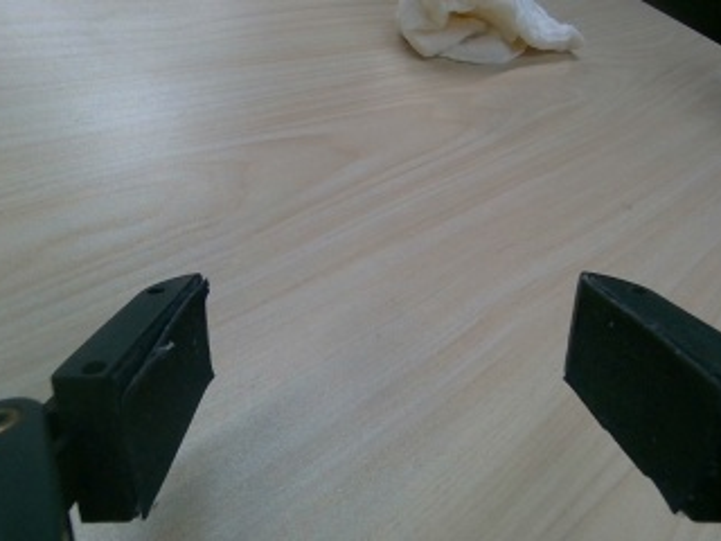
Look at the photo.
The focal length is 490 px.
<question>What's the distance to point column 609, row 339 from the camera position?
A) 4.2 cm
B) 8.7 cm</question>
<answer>B</answer>
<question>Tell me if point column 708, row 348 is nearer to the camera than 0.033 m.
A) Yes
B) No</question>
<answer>B</answer>
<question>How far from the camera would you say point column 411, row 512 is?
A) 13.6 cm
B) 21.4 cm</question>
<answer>A</answer>
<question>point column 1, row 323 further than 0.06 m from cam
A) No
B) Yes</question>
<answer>B</answer>
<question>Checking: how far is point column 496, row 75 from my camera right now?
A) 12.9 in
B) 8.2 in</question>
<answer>A</answer>
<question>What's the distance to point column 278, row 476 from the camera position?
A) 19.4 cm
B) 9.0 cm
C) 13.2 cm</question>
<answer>C</answer>
